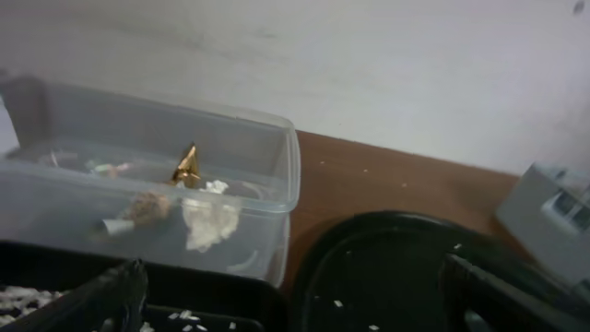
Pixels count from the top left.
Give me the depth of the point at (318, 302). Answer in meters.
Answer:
around 0.283 meters
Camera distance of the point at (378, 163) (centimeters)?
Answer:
around 58.2 centimeters
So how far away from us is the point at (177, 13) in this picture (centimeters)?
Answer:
around 51.8 centimeters
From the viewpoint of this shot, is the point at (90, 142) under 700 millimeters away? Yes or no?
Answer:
yes
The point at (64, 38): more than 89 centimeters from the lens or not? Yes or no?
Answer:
no
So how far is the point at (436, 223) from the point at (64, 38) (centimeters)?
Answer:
around 70.0 centimeters
